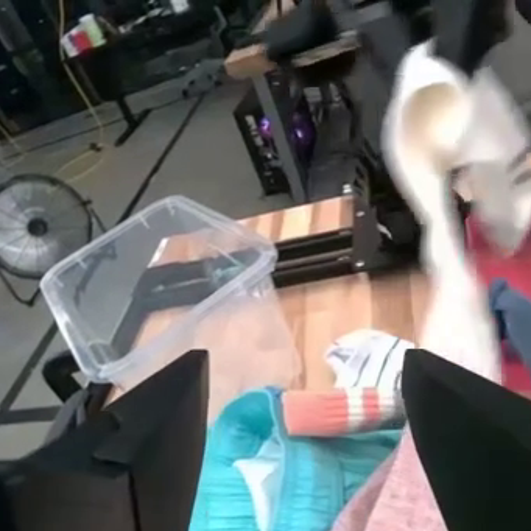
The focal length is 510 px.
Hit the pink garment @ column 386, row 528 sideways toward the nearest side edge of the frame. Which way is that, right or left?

Right

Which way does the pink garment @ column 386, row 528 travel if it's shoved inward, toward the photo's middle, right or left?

Left

